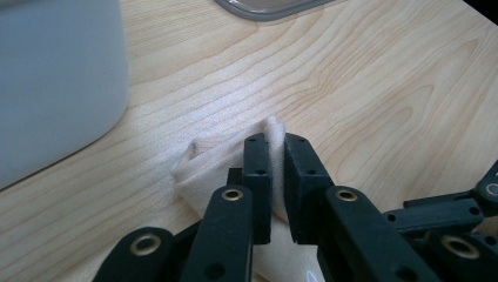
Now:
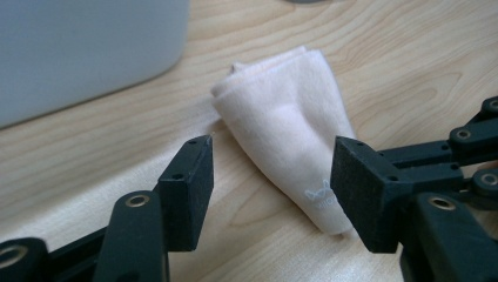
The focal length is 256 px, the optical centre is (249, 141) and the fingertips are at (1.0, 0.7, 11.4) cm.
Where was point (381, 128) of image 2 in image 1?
[361, 164]
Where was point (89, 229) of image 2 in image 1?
out of view
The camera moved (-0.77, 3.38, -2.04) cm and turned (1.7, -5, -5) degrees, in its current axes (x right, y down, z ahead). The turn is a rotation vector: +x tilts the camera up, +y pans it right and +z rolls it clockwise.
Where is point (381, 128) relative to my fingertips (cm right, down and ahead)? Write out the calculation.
In image 1: (361, 164)
Lens distortion: small
Corrected for the turn = (361, 164) rotated by (-1.7, 5, 5) degrees = (386, 184)
Disparity in y = 184 - 128 = 56 px
Pixels from centre = 184 - 141 = 43 px
Depth = (focal length * move down - pixels from centre * move ahead) / disparity = (256 * 3.38 - 43 * (-2.04)) / 56 = (865.28 - (-87.72)) / 56 = 953 / 56 = 17.0 cm
Right of the camera = (x - centre x) * depth / focal length = (381 - 249) * 17.0 / 256 = 8.8 cm
Down from the camera = (y - centre y) * depth / focal length = (128 - 141) * 17.0 / 256 = -0.9 cm
From the fingertips = (right, down, depth) - fingertips = (8.8, -0.9, 17.0) - (1.0, 0.7, 11.4) = (7.8, -1.6, 5.6) cm
Between the fingers? no
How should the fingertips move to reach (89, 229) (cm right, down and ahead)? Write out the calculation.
In image 1: out of view, so can't triangulate
Depth ~ 10.2 cm
Right of the camera = (x - centre x) * depth / focal length = (89 - 249) * 10.2 / 256 = -6.4 cm
Down from the camera = (y - centre y) * depth / focal length = (229 - 141) * 10.2 / 256 = 3.5 cm
From the fingertips = (right, down, depth) - fingertips = (-6.4, 3.5, 10.2) - (1.0, 0.7, 11.4) = (-7.4, 2.8, -1.2) cm
Between the fingers? no
